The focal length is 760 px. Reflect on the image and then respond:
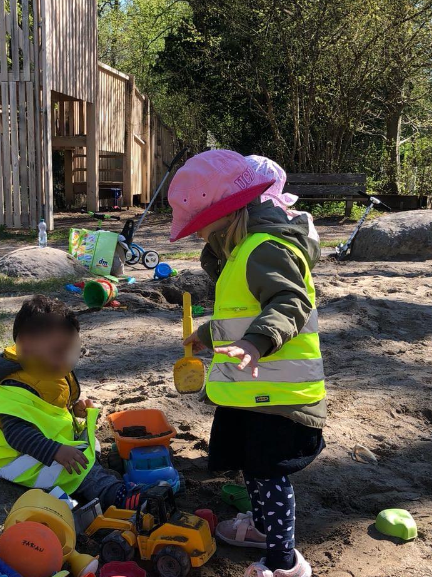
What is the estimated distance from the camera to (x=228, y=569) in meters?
2.78

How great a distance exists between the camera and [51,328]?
317cm

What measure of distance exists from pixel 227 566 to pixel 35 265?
6097 mm

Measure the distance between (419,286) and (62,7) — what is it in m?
9.01

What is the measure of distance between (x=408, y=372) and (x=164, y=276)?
3.78 meters

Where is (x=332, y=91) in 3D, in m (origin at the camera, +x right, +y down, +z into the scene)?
(2.47, -4.17, 16.65)

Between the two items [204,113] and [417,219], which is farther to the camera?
[204,113]

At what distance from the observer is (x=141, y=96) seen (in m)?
19.4

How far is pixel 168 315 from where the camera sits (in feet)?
22.1

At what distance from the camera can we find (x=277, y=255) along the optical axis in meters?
2.46

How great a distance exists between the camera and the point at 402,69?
16.0 meters

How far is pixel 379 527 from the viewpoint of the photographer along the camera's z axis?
119 inches

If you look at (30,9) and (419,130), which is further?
(419,130)

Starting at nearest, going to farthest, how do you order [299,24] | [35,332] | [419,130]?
[35,332] → [299,24] → [419,130]

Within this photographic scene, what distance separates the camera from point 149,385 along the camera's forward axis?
15.5 feet

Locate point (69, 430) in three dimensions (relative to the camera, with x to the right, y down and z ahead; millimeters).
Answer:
(-648, 629, 3277)

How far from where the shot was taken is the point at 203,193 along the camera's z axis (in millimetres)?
2544

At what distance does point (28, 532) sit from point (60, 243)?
959 cm

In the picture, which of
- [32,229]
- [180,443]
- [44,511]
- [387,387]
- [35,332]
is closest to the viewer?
[44,511]

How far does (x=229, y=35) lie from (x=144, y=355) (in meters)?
13.9

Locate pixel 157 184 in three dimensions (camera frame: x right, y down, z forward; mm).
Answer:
(-1717, -2972, 22139)

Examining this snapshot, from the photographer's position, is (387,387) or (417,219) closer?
(387,387)

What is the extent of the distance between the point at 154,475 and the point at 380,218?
8.00 m
